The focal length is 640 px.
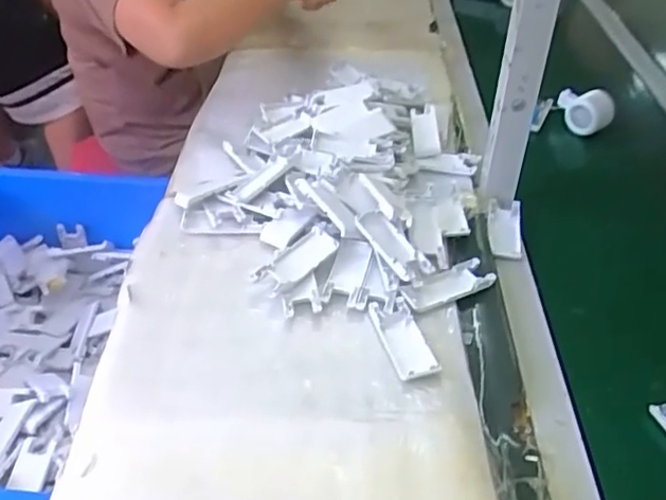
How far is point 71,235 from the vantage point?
3.353 feet

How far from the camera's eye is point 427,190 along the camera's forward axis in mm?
829

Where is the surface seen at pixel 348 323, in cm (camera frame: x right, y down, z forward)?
(1.7, 7.7, 67.4)

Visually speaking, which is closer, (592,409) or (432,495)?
(432,495)

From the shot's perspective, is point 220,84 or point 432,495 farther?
point 220,84

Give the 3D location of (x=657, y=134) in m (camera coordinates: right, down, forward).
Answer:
(0.558, -0.200, 1.106)

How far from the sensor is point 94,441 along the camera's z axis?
0.546 metres

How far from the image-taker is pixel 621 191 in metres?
1.143

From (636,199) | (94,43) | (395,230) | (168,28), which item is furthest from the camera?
(636,199)

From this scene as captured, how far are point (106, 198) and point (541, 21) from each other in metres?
0.665

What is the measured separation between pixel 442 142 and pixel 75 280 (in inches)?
24.77

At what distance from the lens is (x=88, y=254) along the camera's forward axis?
3.387ft

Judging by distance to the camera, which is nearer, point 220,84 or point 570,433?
point 570,433

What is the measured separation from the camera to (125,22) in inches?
35.43

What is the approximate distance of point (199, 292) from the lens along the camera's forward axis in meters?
0.703

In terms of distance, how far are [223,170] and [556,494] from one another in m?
0.552

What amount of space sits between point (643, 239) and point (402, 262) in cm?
70.0

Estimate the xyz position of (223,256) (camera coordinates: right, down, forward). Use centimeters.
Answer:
(-12.8, 0.8, 75.5)

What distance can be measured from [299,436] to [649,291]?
94.2 cm

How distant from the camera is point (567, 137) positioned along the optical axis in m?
1.091

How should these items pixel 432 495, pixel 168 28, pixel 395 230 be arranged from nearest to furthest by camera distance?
pixel 432 495 → pixel 395 230 → pixel 168 28

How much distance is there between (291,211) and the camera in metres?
0.783

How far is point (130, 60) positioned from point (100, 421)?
68.2 cm
